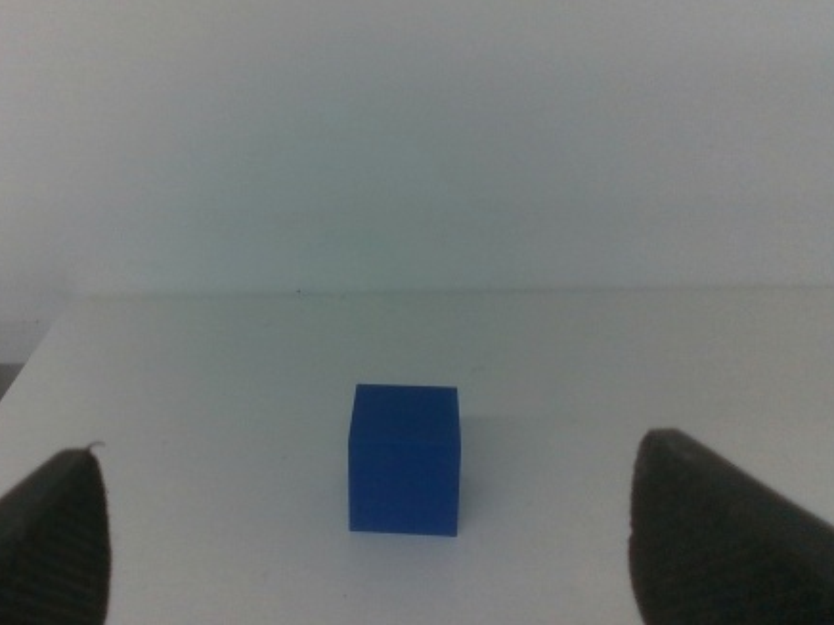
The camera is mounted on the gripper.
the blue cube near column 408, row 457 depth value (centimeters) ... 38.4
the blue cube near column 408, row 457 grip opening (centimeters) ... 4.9
